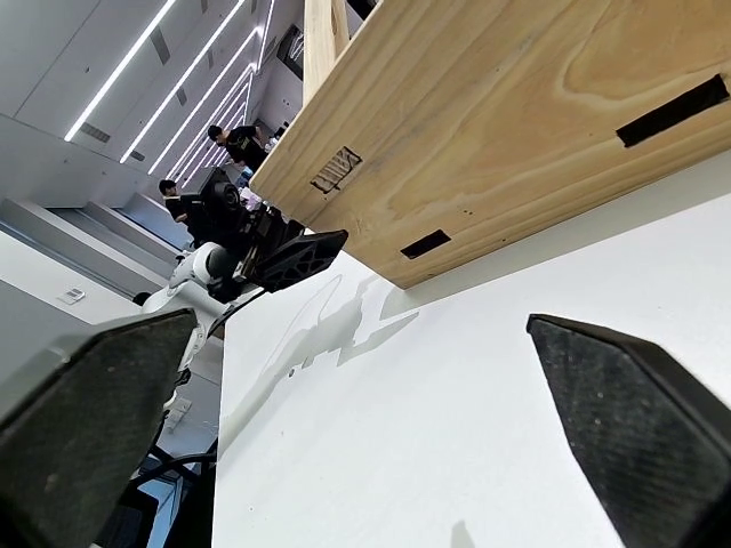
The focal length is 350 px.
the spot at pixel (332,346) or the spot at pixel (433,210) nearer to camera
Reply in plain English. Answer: The spot at pixel (433,210) is in front.
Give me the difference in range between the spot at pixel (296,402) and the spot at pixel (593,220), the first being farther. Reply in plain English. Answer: I'd say 13.6 cm.
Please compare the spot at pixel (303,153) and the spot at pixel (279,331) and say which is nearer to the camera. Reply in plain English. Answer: The spot at pixel (303,153), it seems.
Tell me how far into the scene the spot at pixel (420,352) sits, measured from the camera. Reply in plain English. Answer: Roughly 22.6 cm.
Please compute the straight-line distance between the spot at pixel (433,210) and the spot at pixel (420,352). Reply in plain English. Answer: It's about 9.1 cm.
